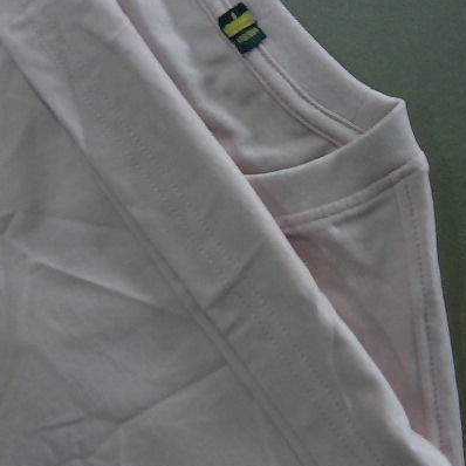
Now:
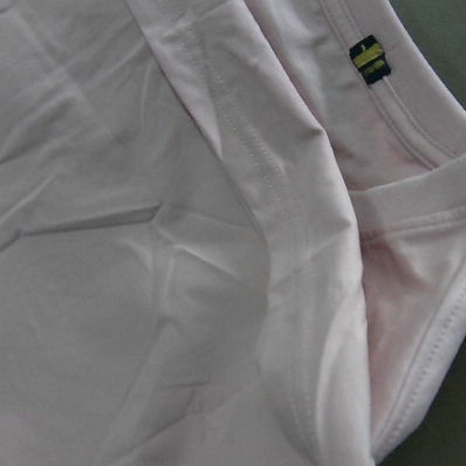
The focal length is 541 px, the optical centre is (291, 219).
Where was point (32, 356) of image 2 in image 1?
out of view
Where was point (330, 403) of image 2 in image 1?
out of view
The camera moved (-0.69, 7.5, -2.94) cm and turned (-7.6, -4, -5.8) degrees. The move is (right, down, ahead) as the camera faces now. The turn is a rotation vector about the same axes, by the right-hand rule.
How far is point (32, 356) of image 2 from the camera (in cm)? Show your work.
Match in image 1: out of view, so can't triangulate
Depth by eye: about 26.2 cm
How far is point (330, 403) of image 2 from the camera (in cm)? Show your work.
Match in image 1: out of view, so can't triangulate
Depth by eye: about 15.8 cm
